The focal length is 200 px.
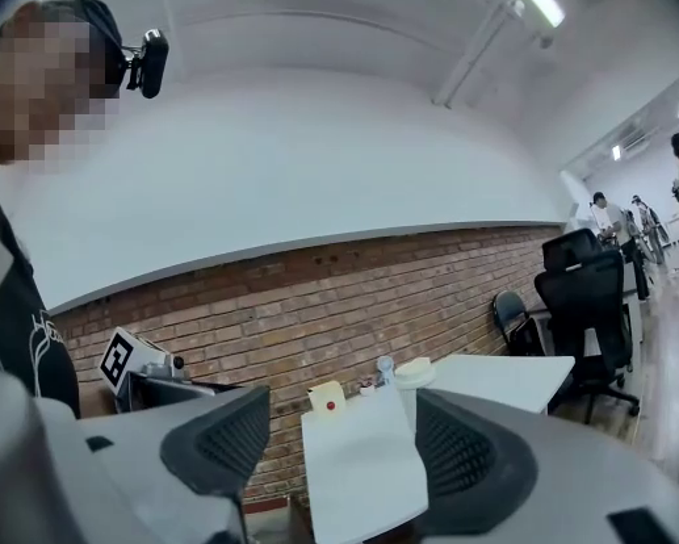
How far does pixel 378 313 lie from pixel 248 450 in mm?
855

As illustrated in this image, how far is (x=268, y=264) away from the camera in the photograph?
844 mm

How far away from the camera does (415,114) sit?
130.2 centimetres

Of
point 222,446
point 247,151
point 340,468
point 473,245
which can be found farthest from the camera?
point 473,245

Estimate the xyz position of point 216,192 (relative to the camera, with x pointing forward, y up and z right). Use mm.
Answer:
(735, 339, -513)

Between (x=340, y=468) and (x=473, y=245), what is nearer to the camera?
(x=340, y=468)

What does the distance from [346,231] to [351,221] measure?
59mm

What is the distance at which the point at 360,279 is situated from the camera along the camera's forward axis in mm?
913

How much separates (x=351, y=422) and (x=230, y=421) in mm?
631

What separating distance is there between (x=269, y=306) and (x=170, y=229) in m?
0.52

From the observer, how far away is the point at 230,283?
784mm

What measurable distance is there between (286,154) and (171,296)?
32.51 inches

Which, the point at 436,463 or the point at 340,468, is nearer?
the point at 436,463

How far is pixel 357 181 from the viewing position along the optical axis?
0.91m

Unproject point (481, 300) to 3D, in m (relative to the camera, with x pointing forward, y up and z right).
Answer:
(1.041, -0.158, 0.858)

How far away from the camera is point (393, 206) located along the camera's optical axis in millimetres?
918

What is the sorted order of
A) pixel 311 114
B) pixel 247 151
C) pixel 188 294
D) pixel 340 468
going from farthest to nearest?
1. pixel 311 114
2. pixel 247 151
3. pixel 188 294
4. pixel 340 468

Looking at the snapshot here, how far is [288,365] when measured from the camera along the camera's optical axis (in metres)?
0.73

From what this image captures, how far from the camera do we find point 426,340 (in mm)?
883

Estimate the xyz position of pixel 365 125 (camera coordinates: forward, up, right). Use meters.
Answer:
(1.080, 0.903, 0.157)

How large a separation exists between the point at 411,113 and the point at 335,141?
85.6 centimetres

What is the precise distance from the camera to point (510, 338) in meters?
0.89

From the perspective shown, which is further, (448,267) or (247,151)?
(448,267)
